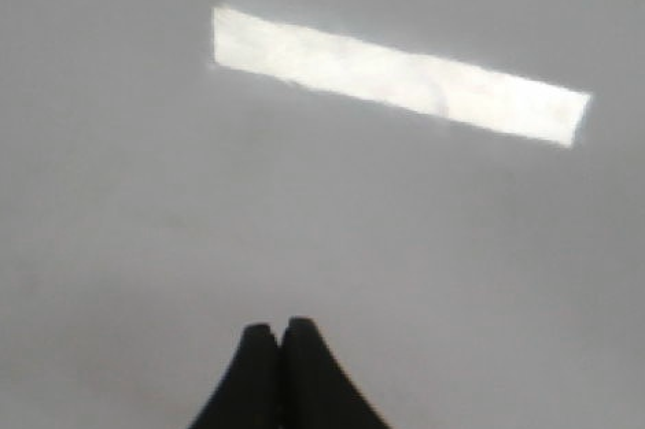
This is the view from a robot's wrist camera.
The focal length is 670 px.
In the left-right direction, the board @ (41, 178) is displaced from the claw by 0.073 m to the left.
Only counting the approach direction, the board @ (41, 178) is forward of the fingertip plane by 0.099 m.
